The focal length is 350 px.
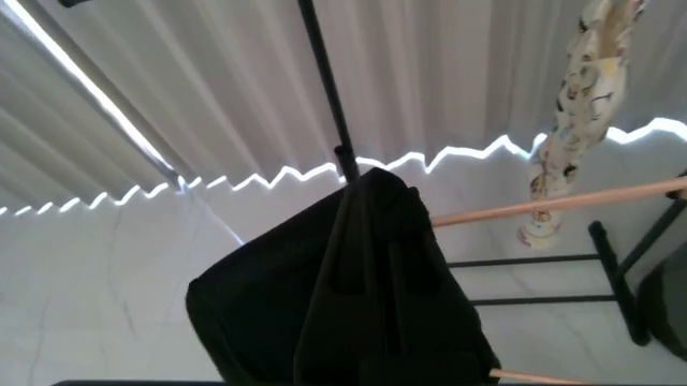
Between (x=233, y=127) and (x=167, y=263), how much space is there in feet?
2.210

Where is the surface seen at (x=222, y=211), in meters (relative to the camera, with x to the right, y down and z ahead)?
(-0.561, 0.074, 1.634)

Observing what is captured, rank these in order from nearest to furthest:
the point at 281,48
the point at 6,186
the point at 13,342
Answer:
1. the point at 281,48
2. the point at 13,342
3. the point at 6,186

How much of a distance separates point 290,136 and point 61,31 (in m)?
0.853

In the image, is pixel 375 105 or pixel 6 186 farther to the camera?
pixel 6 186

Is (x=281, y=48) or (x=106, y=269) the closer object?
(x=281, y=48)

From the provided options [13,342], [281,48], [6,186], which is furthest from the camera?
[6,186]

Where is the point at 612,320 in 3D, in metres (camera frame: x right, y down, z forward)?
(0.812, 0.372, 1.027)

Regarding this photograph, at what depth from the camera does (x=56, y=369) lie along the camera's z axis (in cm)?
135.2

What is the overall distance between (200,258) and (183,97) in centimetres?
68.3

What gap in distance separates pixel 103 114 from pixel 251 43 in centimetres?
74.7

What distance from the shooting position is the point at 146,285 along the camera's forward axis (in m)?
1.487

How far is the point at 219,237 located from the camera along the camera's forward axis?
1.554 metres

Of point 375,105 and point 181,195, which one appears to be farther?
point 181,195

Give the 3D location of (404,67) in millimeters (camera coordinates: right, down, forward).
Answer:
(218, -452, 1206)

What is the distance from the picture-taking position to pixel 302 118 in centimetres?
142.5

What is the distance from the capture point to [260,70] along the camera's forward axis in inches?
49.01

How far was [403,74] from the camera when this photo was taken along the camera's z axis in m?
1.232

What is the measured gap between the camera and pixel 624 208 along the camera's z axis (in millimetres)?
1193

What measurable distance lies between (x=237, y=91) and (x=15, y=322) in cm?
144.4

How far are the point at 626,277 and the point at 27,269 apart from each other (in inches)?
99.21

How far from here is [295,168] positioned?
1.675m

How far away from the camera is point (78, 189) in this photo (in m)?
1.818
